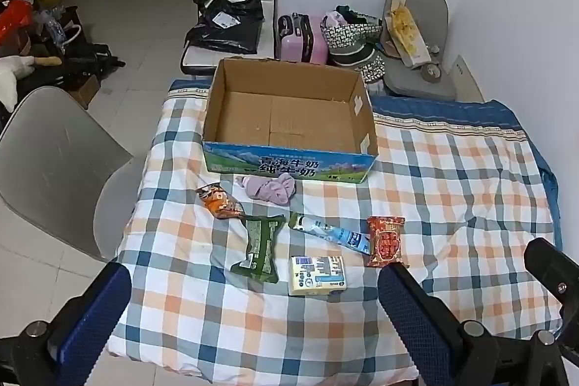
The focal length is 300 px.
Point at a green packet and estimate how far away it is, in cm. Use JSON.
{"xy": [256, 266], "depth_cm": 48.8}
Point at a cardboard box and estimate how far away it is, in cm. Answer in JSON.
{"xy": [275, 117], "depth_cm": 70.1}
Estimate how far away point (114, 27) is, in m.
2.212
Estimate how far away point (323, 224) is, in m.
0.544
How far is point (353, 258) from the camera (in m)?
0.529
